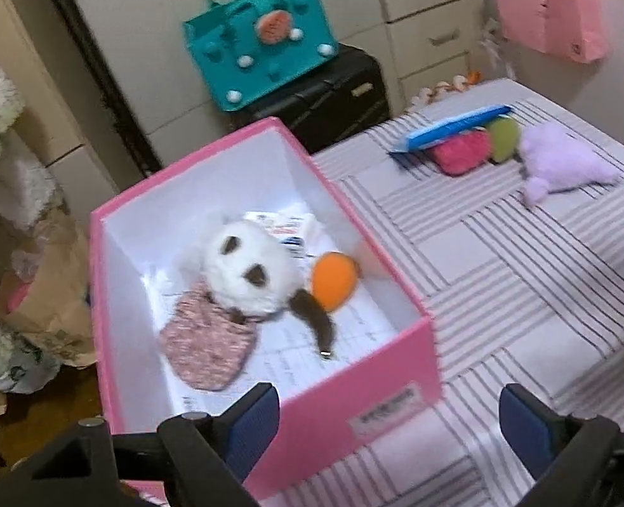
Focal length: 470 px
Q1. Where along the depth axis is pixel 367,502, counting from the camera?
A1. 28.8 cm

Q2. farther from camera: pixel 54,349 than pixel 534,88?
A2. nope

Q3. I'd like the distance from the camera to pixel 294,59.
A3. 99.0 cm

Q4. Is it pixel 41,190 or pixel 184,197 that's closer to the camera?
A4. pixel 184,197

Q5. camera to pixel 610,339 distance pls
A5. 30.8 cm

